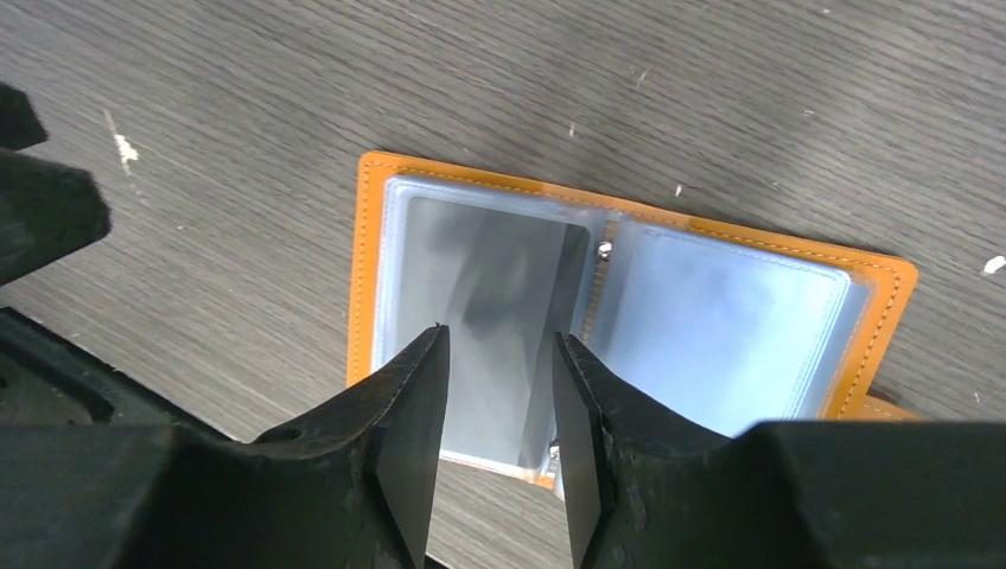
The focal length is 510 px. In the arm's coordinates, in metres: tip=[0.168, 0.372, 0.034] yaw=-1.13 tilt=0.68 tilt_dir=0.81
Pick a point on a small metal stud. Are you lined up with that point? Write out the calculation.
Small metal stud: at (605, 249)
Where the gripper would land, going straight down: (506, 330)
Offset right in the picture ≈ 0.028 m
Offset up in the picture ≈ 0.027 m
Picture right, in the arm's axes = (cos(yaw), sin(yaw)) = (cos(-1.13), sin(-1.13)) = (0.427, -0.904)
Picture up, in the arm's axes = (-sin(yaw), cos(yaw)) = (0.904, 0.427)
Move = offset right · picture right + offset up · picture up = 0.028 · (0.427, -0.904) + 0.027 · (0.904, 0.427) = (0.036, -0.014) m
New position = tip + move = (0.168, 0.372) + (0.036, -0.014) = (0.204, 0.358) m
Length of the move = √(0.036² + (-0.014)²) = 0.039 m
Lined up (within 0.02 m)? 0.039 ≥ 0.02, so no
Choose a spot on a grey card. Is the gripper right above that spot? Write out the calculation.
Grey card: at (497, 268)
Where the gripper would land, going straight down: (506, 330)
Offset right in the picture ≈ -0.003 m
Offset up in the picture ≈ 0.020 m
Picture right, in the arm's axes = (cos(yaw), sin(yaw)) = (cos(-1.13), sin(-1.13)) = (0.427, -0.904)
Picture up, in the arm's axes = (-sin(yaw), cos(yaw)) = (0.904, 0.427)
Move = offset right · picture right + offset up · picture up = -0.003 · (0.427, -0.904) + 0.020 · (0.904, 0.427) = (0.017, 0.011) m
New position = tip + move = (0.168, 0.372) + (0.017, 0.011) = (0.185, 0.383) m
Length of the move = √(0.017² + 0.011²) = 0.02025 m
Lined up (within 0.02 m)? 0.02025 ≥ 0.02, so no
